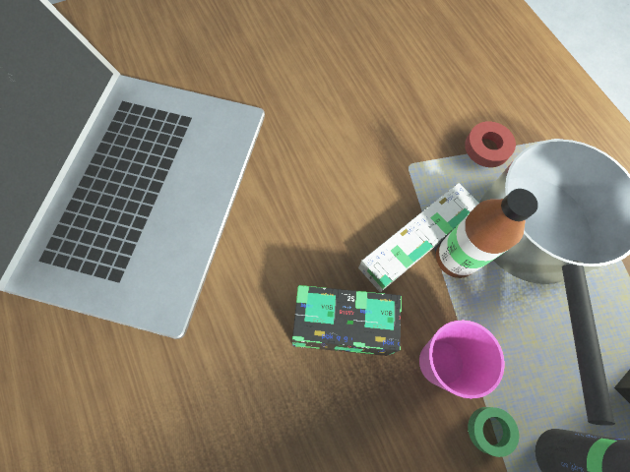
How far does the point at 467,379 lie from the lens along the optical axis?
1.605ft

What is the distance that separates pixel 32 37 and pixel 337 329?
1.729 ft

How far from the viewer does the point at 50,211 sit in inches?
22.03

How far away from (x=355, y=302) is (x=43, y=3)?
1.805ft

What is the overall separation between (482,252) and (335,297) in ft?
0.567

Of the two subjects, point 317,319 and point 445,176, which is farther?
point 445,176

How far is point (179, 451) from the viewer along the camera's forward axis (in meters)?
0.475

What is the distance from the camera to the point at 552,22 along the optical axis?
1.721 m

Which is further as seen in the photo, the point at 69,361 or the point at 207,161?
the point at 207,161

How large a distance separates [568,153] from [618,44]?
1606 mm

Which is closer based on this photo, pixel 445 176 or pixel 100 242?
pixel 100 242

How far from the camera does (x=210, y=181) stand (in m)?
0.584

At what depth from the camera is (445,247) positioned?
1.742ft

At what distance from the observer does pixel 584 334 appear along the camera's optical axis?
429mm

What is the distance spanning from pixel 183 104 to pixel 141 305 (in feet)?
1.010

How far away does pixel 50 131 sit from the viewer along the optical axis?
55.5 centimetres

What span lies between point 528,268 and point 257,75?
1.622ft

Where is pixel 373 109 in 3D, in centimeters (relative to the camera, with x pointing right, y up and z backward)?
(9.2, 20.0, -65.1)

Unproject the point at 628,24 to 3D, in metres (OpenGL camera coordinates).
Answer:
(1.317, 0.891, -1.732)

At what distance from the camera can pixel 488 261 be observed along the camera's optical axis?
1.598ft

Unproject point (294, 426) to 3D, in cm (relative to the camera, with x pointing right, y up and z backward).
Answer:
(-2.4, -22.6, -48.8)
